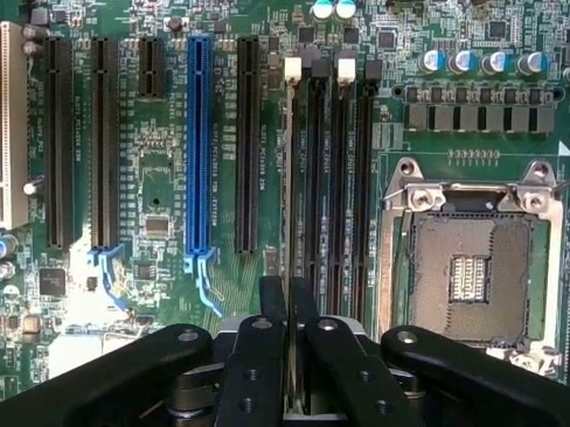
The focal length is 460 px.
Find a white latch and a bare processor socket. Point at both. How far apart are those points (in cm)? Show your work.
White latch: at (292, 69), depth ≈ 17.7 cm
Bare processor socket: at (465, 271), depth ≈ 19.4 cm
Difference across the image ≈ 11.2 cm
Depth difference = 19.4 − 17.7 = 1.7 cm
Total distance = √(difference across the image² + depth difference²) = √(11.2² + 1.7²) = 11.3 cm
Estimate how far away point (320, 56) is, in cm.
19.2
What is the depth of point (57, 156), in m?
0.19
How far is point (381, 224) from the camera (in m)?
0.20
